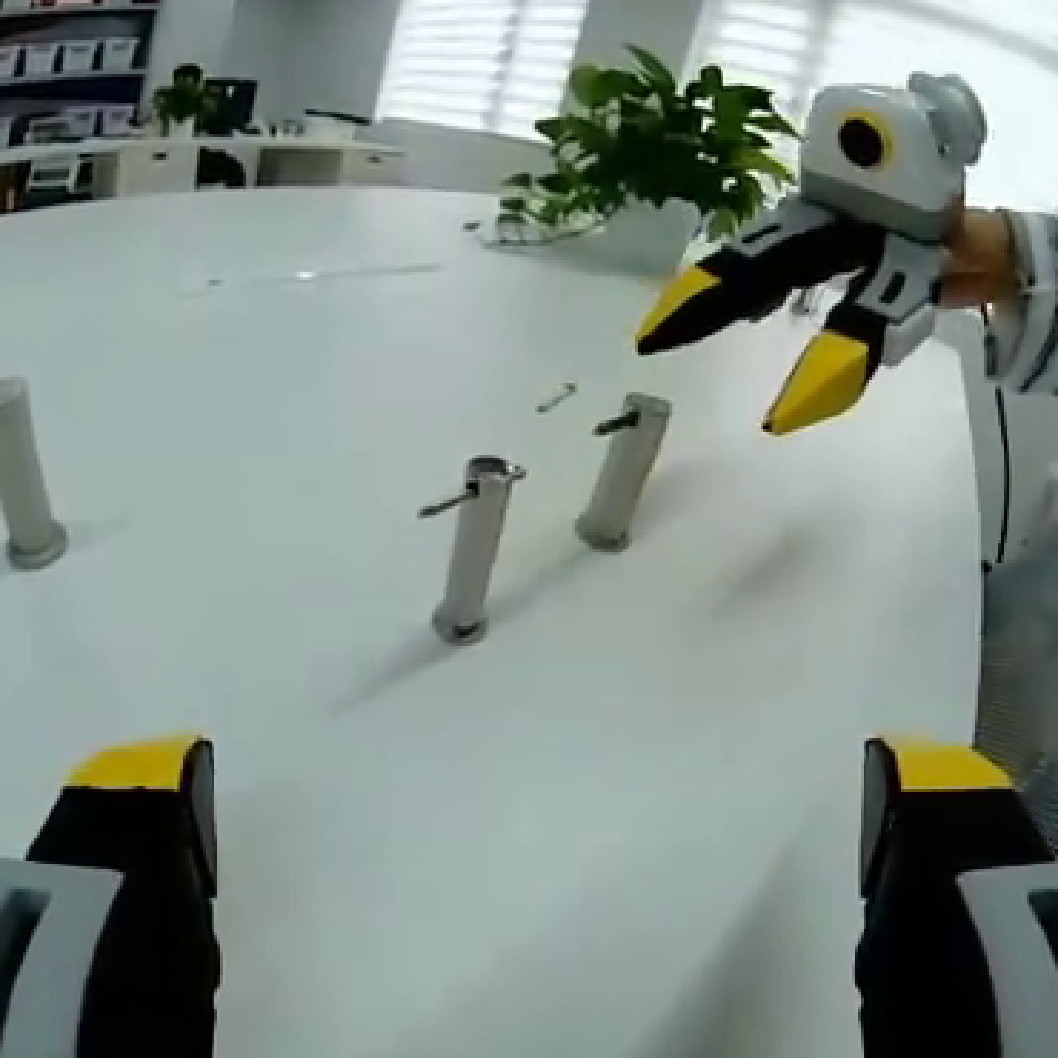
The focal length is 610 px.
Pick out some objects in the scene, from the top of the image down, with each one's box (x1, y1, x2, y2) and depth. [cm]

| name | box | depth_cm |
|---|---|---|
| white storage box | [100, 37, 140, 71] | 296.7 |
| green potted plant | [498, 46, 798, 275] | 77.6 |
| green potted plant | [152, 63, 214, 137] | 234.4 |
| gray metal cylinder | [575, 392, 672, 552] | 22.9 |
| gray metal cylinder | [432, 455, 523, 643] | 16.9 |

